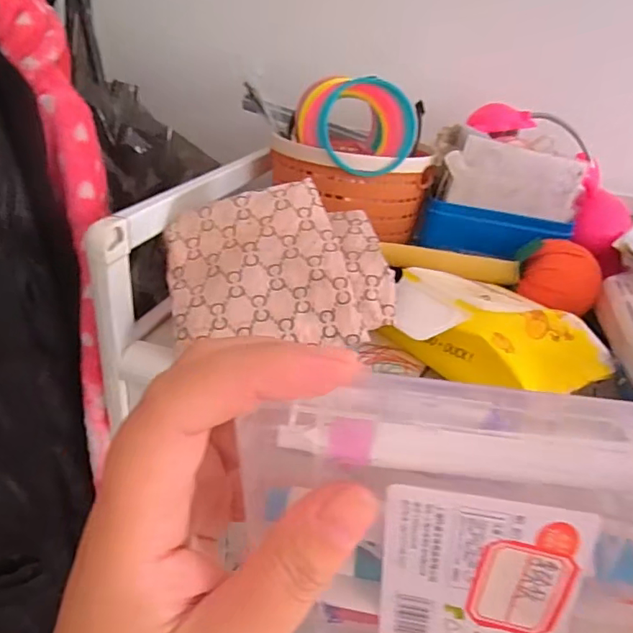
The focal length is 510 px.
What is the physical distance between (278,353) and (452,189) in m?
0.42

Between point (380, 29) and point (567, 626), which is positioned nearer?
point (567, 626)

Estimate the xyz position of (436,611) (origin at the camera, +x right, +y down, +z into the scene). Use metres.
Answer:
(0.037, 0.091, 0.159)

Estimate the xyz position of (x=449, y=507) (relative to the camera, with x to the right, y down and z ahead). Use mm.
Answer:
(36, 52, 140)

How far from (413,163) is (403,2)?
15.93 inches

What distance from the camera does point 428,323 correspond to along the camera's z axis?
362 mm

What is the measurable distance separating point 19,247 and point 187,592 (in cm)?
28.2

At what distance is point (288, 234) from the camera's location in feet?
1.19

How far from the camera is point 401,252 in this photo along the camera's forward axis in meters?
0.47

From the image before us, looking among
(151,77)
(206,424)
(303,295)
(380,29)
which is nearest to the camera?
(206,424)

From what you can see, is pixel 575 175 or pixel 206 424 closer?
pixel 206 424

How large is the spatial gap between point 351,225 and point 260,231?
0.07 metres

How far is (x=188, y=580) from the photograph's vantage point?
0.456ft

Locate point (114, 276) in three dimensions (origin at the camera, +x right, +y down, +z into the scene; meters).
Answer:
(-0.135, -0.027, 0.343)

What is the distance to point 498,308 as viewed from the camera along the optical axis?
0.37 meters

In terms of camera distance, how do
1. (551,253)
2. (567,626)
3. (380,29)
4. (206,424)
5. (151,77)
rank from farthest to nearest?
(380,29) > (151,77) > (551,253) > (567,626) > (206,424)

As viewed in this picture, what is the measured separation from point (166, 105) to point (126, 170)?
0.10m

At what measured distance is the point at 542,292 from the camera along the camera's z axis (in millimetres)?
431

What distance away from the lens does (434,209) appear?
1.661ft

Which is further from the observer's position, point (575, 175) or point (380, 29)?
point (380, 29)

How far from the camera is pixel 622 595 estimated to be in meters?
0.14

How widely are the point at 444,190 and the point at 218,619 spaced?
0.45 m

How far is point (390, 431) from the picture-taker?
0.14 m
